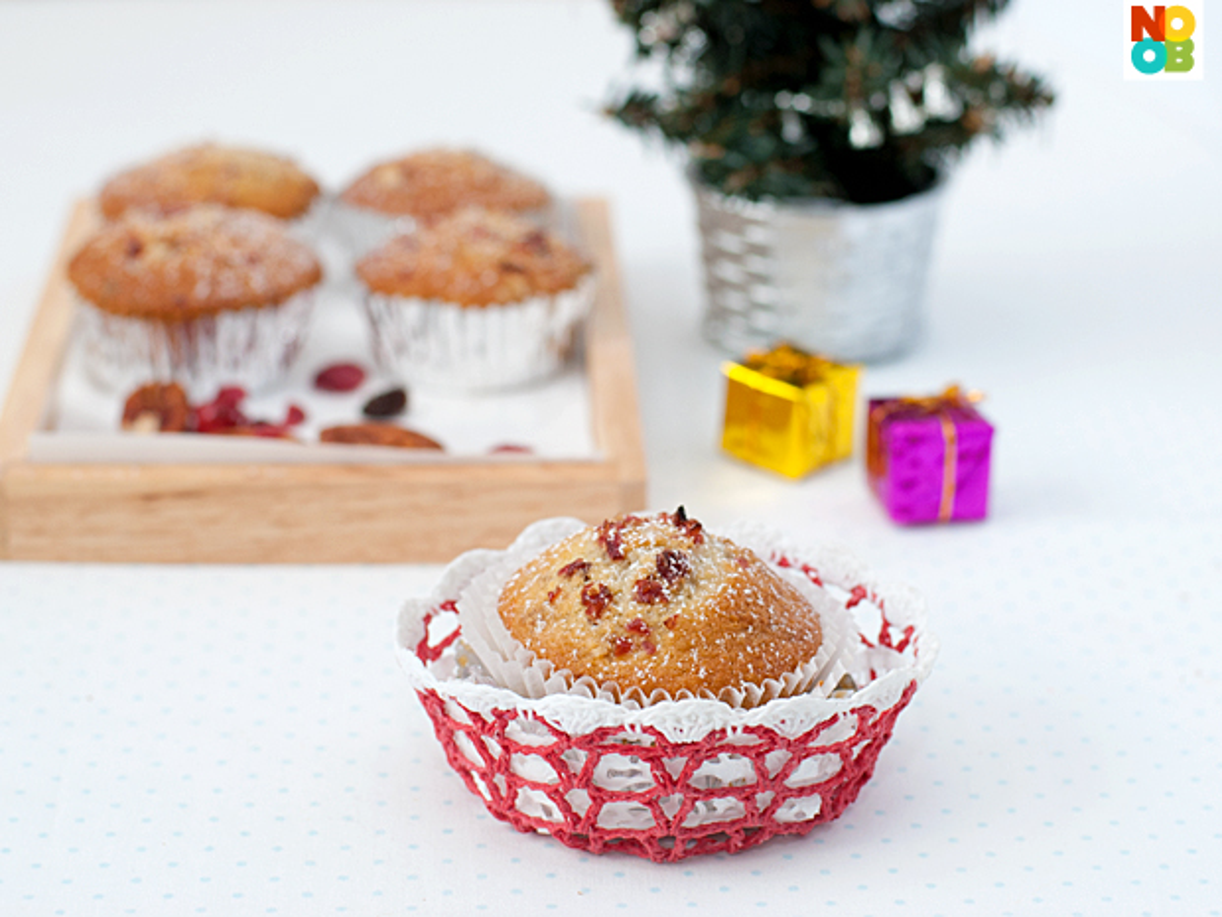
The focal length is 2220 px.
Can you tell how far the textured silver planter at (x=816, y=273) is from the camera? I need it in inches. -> 28.6 inches.
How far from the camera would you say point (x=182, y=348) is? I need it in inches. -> 28.1 inches.
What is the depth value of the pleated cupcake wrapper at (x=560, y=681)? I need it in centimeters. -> 46.9 centimeters.
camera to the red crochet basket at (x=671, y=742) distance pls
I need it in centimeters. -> 45.1 centimeters.
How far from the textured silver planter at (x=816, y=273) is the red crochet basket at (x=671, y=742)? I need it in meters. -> 0.306 meters.
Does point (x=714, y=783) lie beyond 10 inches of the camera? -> Yes.
